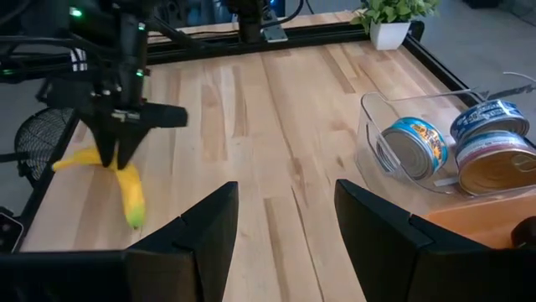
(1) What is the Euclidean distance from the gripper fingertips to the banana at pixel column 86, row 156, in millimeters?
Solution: 435 millimeters
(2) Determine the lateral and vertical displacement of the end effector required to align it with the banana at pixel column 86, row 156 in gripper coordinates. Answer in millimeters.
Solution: left by 296 millimeters / down by 106 millimeters
